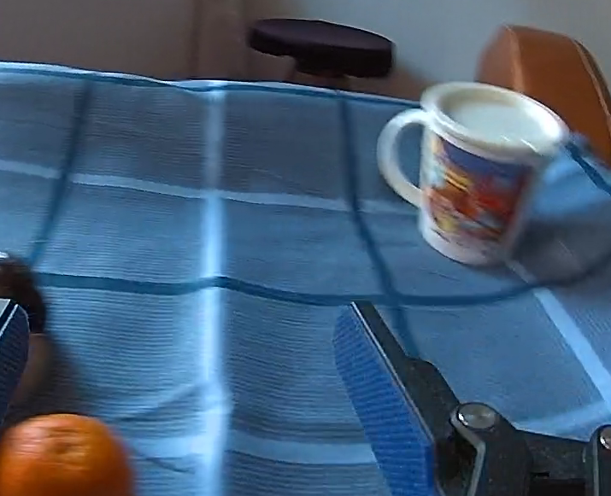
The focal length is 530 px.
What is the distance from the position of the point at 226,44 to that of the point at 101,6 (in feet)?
2.39

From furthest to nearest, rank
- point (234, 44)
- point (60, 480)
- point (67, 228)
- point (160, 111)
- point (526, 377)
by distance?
point (234, 44), point (160, 111), point (67, 228), point (526, 377), point (60, 480)

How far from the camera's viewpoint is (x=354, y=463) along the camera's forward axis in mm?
202

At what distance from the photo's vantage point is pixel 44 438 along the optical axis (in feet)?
0.47

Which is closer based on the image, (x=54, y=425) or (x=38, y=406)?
(x=54, y=425)

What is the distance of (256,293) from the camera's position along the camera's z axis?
27.9cm

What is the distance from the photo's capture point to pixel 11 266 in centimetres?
20.3

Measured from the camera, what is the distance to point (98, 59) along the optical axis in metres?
1.72

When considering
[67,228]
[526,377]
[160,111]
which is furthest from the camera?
[160,111]

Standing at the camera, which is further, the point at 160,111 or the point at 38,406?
the point at 160,111

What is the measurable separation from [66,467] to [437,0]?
7.799 feet

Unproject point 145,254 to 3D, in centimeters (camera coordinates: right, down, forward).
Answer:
(-9.1, 0.5, 29.1)

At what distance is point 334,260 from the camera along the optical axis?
1.062 feet

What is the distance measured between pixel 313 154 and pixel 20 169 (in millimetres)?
214

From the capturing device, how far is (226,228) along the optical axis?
0.33m

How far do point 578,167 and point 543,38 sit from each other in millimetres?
1066

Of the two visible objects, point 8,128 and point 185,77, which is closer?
point 8,128

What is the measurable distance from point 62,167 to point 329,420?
250 millimetres

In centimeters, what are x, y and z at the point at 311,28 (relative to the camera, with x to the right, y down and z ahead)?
(5.2, -90.9, 207.3)

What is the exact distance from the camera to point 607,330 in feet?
0.88

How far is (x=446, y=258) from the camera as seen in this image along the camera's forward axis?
349 millimetres

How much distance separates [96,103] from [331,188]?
0.19 meters

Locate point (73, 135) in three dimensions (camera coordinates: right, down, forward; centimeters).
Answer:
(-16.9, -8.1, 35.1)
